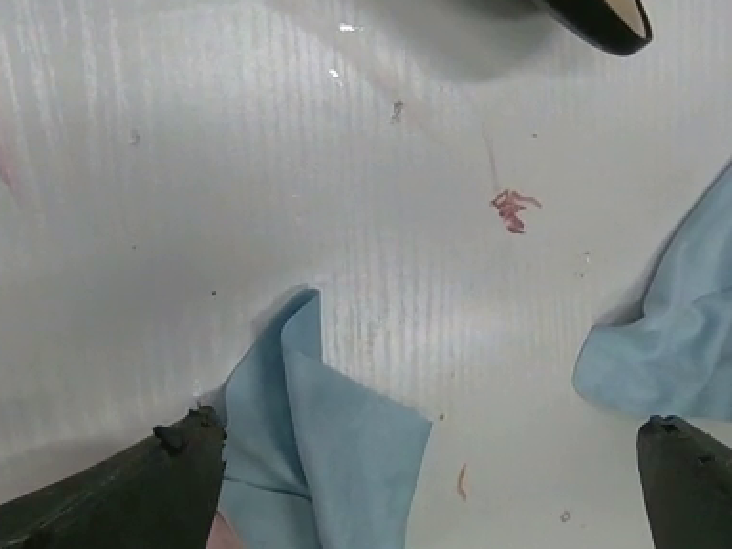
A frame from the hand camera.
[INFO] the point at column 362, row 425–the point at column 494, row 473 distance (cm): 6
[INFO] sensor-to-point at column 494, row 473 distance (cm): 25
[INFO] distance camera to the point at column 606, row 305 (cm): 26
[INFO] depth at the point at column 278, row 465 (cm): 21
